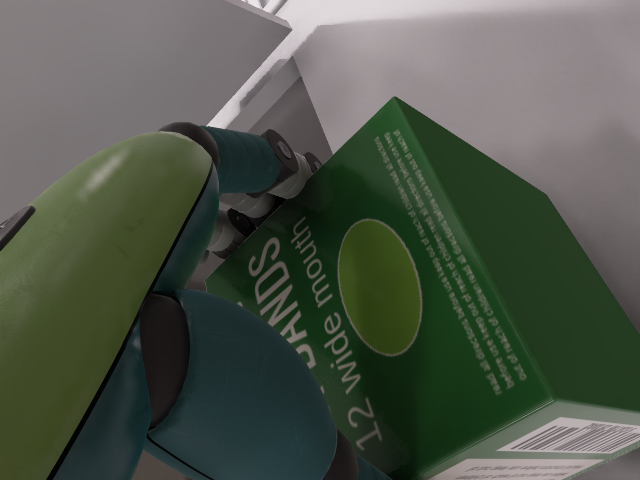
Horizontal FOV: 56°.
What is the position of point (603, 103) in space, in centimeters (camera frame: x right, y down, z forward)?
(12.7, -6.1, 27.1)

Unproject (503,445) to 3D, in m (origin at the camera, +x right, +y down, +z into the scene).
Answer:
(0.043, 0.049, 0.143)

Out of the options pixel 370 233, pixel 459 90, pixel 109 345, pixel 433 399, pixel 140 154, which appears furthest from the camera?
pixel 459 90

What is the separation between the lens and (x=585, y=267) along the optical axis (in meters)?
0.213

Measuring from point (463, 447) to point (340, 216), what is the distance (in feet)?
0.248

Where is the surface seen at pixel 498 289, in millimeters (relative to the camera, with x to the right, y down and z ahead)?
(41, 11, 140)

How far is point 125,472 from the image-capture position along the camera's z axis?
0.275 feet

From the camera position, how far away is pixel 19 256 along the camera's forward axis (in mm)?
92

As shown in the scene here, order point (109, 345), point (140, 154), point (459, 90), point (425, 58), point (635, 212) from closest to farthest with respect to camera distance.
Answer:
point (109, 345), point (140, 154), point (635, 212), point (459, 90), point (425, 58)

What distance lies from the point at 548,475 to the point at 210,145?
148mm

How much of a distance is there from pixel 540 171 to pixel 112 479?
250mm

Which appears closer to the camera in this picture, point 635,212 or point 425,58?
point 635,212

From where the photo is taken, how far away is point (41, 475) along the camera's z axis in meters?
0.072

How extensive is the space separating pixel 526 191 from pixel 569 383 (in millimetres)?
104

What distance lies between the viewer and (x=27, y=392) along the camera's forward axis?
75 mm

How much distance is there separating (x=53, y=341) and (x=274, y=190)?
0.116 m

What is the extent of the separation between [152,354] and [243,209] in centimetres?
11.9

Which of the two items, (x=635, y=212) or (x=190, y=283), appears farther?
(x=190, y=283)

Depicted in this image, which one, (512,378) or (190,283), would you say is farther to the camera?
(190,283)

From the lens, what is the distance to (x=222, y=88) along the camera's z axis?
1.471ft

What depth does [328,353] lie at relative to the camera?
173 mm

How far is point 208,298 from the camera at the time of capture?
0.104 meters

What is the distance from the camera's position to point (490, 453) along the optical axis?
0.146 meters
